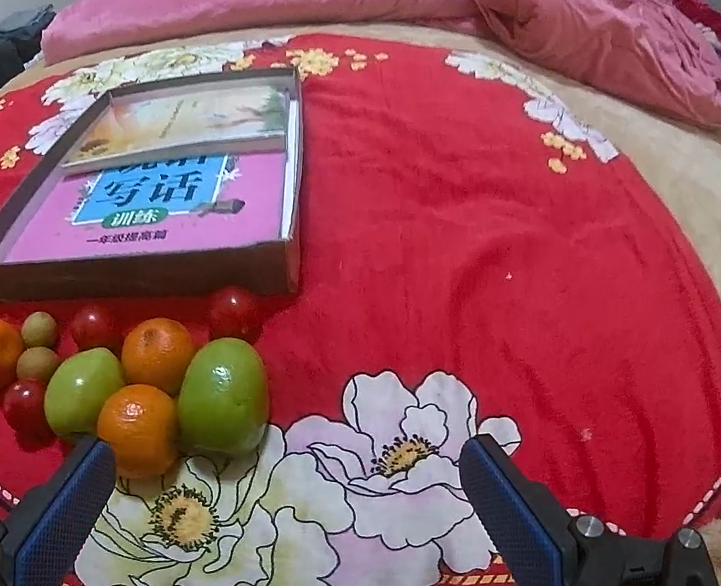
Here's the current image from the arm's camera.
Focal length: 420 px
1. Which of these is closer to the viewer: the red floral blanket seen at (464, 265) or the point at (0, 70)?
red floral blanket seen at (464, 265)
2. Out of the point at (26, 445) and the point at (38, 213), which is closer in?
point at (26, 445)
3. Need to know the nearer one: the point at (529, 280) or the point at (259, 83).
point at (529, 280)
